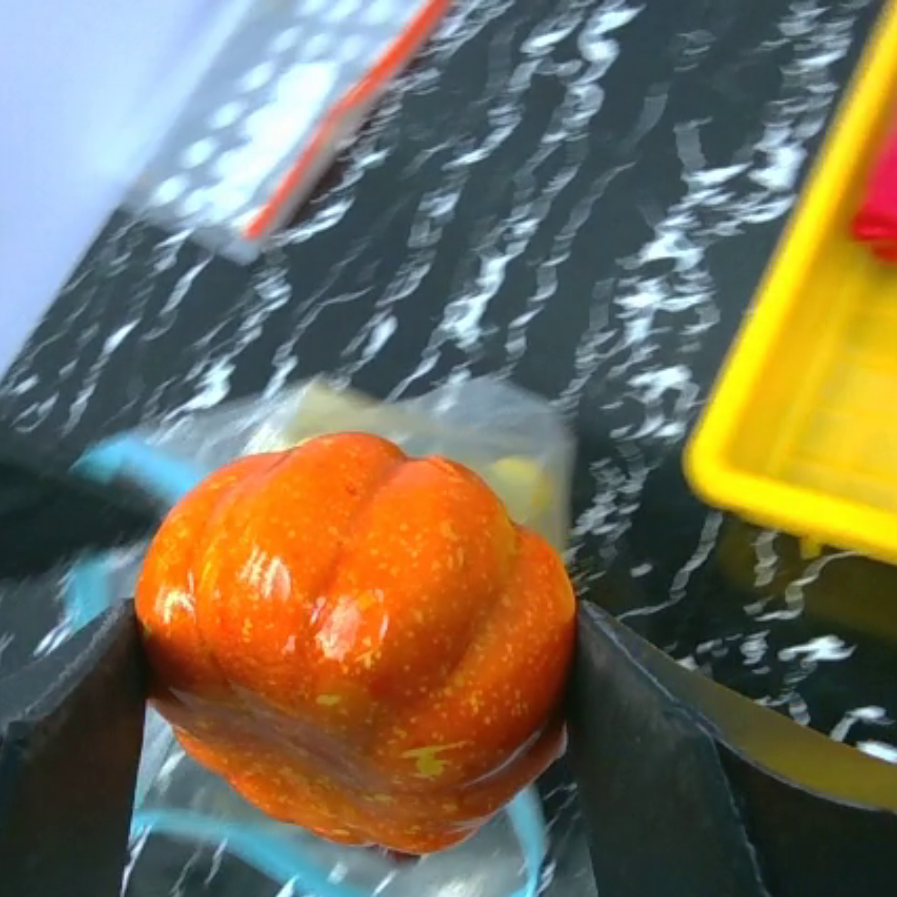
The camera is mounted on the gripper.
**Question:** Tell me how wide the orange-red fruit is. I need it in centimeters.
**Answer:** Something like 7.3 centimetres.

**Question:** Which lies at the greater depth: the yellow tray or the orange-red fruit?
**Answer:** The yellow tray is further.

